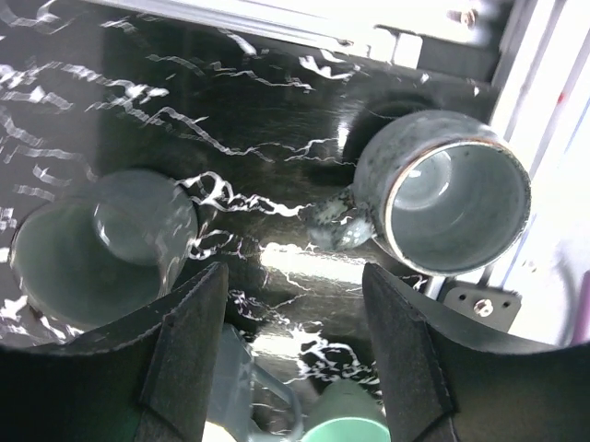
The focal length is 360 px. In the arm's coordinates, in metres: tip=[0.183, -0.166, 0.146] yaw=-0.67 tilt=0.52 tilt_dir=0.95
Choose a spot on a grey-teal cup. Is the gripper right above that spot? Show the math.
Grey-teal cup: pixel (103, 250)
Going straight down, the gripper lands at: (301, 188)
Error right in the image ~ -0.158 m
Error up in the image ~ -0.045 m
Image right, in the arm's axes = (cos(yaw), sin(yaw)) = (cos(-0.67), sin(-0.67)) = (0.784, -0.621)
Image up, in the arm's axes = (-sin(yaw), cos(yaw)) = (0.621, 0.784)
Move = error right * image right + error up * image up = -0.158 * (0.784, -0.621) + (-0.045) * (0.621, 0.784) = (-0.152, 0.063) m
Goal = tip + move = (0.183, -0.166) + (-0.152, 0.063) = (0.031, -0.103) m
Length of the move = sqrt((-0.152)**2 + 0.063**2) = 0.165 m
Lined up (within 0.02 m)? 0.165 >= 0.02, so no
